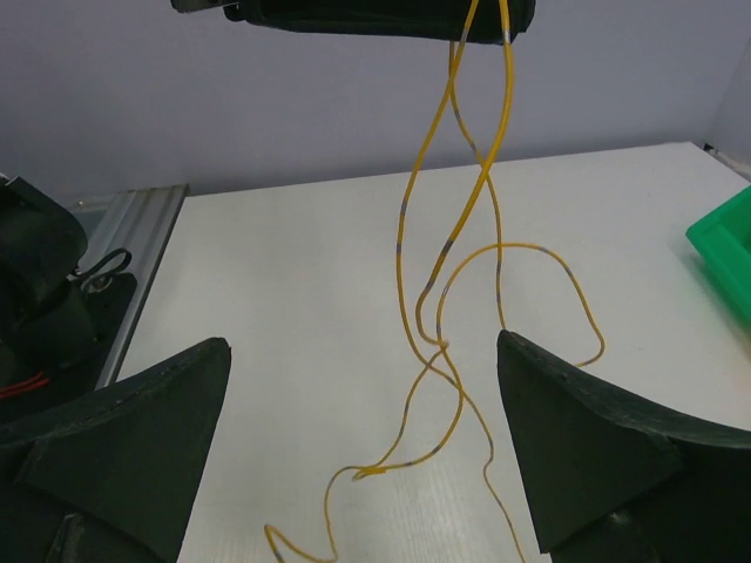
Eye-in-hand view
[INFO] the green plastic bin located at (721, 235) forward offset from the gripper tips along the gripper's pointing direction: 21.7 centimetres
[INFO] TCP lateral offset to the green plastic bin: 31.6 centimetres right
